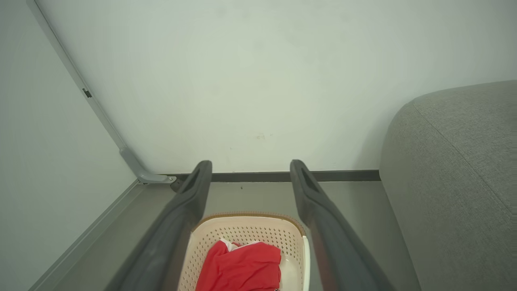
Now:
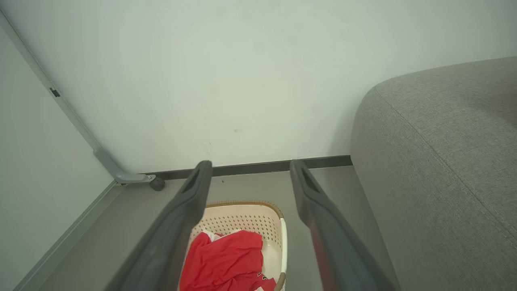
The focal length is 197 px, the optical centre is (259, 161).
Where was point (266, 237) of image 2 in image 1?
[285, 251]
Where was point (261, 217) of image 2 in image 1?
[281, 231]
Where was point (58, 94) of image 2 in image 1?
[90, 95]
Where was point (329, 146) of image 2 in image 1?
[355, 159]
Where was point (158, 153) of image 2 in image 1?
[180, 156]
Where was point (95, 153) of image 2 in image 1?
[121, 152]
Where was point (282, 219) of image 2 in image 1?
[304, 236]
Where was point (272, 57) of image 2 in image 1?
[301, 66]
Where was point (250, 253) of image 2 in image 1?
[268, 267]
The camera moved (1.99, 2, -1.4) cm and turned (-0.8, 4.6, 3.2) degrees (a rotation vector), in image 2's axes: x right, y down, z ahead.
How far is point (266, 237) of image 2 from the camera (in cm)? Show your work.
Same point in image 1: (285, 251)
Lens distortion: small
Corrected for the turn = (285, 251) rotated by (0.8, -4.6, -3.2) degrees = (274, 246)
Shift in y = 246 − 237 = 9 px, too small to triangulate
Depth ≈ 55.0 cm
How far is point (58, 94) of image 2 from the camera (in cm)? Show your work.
Same point in image 1: (90, 95)
Lens distortion: too large to triangulate
Depth ≈ 68.7 cm
